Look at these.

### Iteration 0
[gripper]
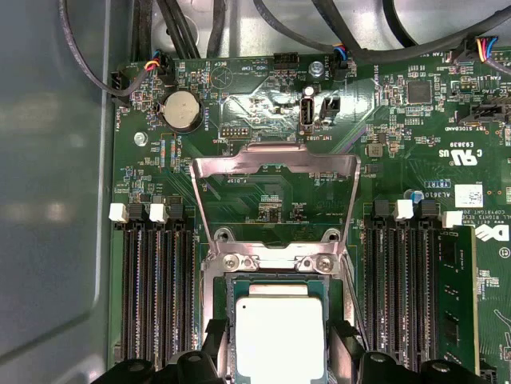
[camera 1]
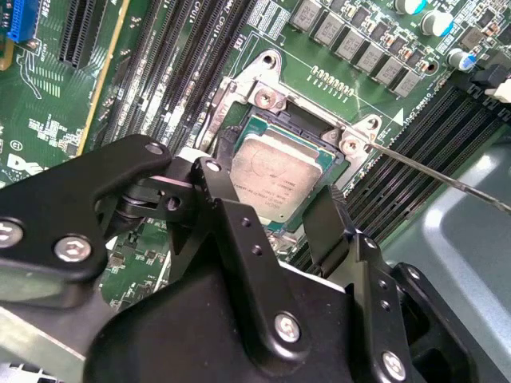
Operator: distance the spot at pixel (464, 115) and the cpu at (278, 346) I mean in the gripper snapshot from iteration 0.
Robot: 14.7 cm.

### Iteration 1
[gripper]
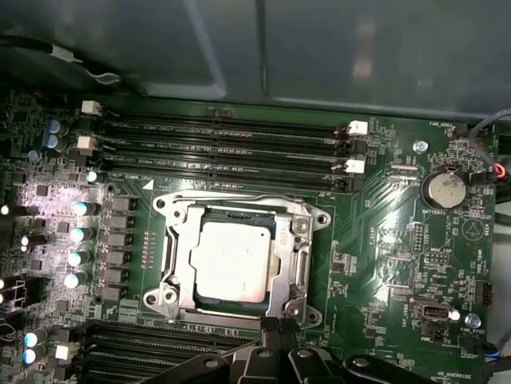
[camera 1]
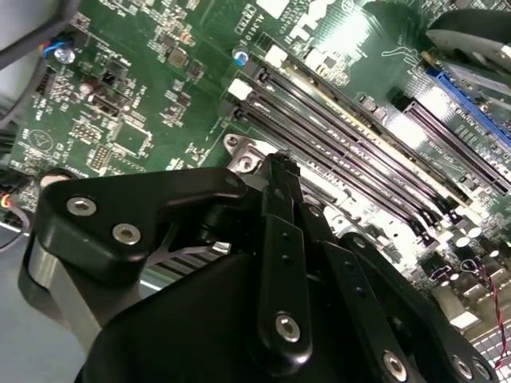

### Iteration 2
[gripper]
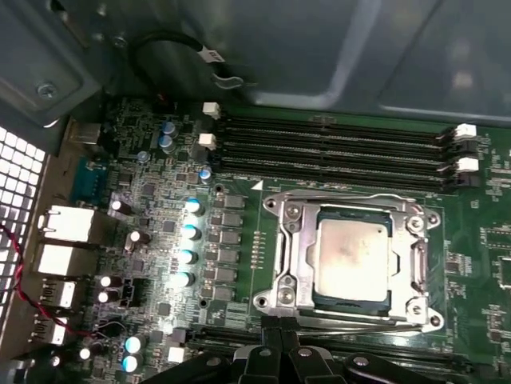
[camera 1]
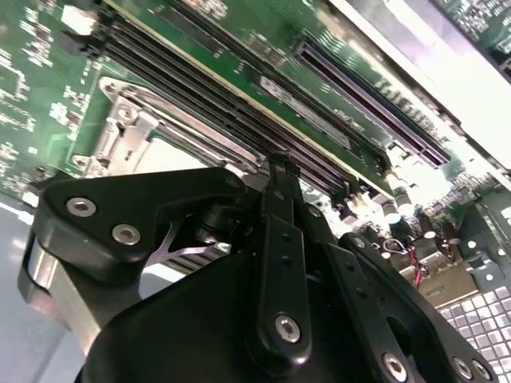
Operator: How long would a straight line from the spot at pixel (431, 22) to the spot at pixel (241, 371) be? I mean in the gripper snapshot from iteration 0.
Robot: 21.0 cm.
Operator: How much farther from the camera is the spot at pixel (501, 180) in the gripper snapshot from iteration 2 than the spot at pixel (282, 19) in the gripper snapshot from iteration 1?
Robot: 8.2 cm.
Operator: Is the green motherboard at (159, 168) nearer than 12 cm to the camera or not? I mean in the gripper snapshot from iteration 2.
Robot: No.
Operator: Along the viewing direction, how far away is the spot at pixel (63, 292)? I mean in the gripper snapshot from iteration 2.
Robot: 16.4 cm.
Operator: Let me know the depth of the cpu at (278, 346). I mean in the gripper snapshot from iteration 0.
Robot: 15.2 cm.
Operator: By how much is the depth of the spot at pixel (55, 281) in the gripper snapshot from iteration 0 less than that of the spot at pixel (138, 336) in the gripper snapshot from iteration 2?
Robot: 3.4 cm.
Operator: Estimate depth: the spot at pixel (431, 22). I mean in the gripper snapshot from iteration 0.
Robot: 17.4 cm.
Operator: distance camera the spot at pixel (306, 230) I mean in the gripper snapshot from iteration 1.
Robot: 17.5 cm.
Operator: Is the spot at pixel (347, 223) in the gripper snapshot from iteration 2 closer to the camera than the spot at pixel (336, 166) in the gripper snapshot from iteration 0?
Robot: No.
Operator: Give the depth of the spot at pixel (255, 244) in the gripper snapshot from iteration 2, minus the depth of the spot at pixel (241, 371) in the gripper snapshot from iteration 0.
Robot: 2.9 cm.
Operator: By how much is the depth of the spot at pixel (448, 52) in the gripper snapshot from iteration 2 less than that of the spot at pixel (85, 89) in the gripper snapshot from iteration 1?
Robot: 4.7 cm.
